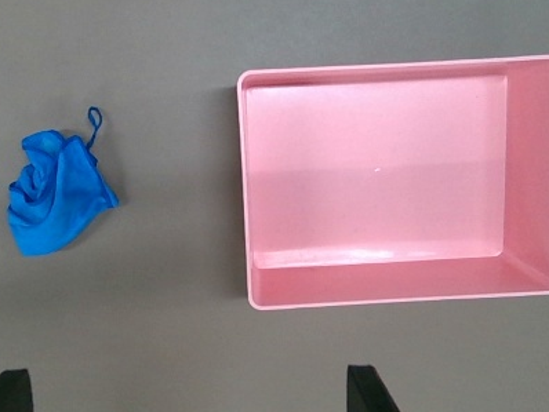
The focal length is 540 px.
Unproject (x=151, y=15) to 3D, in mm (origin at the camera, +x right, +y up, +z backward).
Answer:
(-137, 212, -574)

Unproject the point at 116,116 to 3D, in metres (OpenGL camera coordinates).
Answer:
(-0.181, 0.103, -0.594)

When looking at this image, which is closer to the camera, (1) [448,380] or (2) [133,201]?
(2) [133,201]

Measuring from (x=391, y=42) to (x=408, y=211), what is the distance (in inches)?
7.69

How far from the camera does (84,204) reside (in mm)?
589

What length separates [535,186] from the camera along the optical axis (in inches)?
23.31

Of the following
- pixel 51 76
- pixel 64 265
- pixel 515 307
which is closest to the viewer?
pixel 51 76

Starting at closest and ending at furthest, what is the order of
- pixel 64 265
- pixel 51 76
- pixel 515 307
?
1. pixel 51 76
2. pixel 64 265
3. pixel 515 307

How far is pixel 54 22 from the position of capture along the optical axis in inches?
22.30

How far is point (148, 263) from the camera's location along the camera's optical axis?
2.068ft

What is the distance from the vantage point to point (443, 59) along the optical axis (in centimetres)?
61.0

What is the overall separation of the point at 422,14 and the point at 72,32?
391 millimetres

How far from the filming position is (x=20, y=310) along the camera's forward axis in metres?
0.63

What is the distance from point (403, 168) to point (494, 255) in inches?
6.07

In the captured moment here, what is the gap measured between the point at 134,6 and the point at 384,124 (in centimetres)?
31.1

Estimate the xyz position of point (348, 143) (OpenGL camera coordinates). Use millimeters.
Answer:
(83, 72, -619)

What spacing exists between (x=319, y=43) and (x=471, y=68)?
170 millimetres

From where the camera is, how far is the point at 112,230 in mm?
620

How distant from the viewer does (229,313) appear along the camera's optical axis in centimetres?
64.9

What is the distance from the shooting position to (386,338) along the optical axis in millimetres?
671

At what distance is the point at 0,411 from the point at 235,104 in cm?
50.4

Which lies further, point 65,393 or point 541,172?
point 65,393

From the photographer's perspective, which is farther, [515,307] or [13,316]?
[515,307]
